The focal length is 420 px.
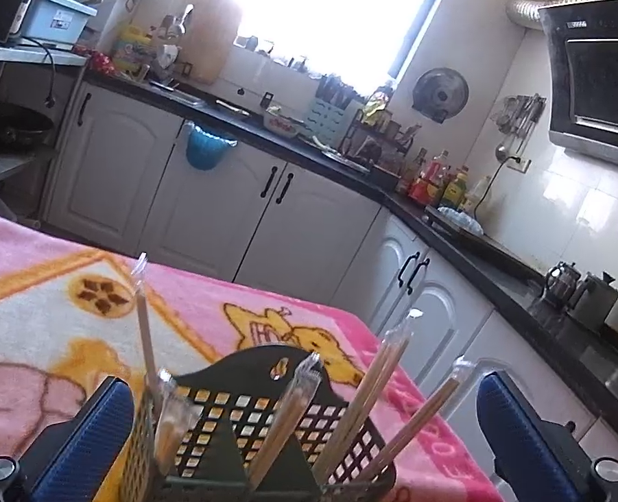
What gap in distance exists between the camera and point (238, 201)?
1565mm

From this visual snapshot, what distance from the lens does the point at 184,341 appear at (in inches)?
19.57

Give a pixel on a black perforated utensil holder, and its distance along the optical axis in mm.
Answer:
(258, 469), 214 mm

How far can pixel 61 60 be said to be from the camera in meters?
1.04

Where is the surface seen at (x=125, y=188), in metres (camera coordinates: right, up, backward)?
(-0.689, 0.239, -1.479)

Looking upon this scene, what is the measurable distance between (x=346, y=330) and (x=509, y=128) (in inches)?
66.74

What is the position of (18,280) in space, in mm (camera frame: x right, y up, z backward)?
(-353, -32, -427)

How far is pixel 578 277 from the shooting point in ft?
3.70

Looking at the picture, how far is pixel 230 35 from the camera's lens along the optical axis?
183.0 cm

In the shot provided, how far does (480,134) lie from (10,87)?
7.469ft

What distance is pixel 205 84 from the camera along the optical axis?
6.161 ft

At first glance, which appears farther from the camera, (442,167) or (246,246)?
(442,167)

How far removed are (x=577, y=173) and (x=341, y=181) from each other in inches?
38.13

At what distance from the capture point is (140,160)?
1.45m

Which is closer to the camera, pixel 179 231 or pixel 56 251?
pixel 56 251

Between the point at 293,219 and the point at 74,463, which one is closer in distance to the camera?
the point at 74,463

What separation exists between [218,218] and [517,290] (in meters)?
1.07

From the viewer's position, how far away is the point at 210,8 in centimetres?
174.1
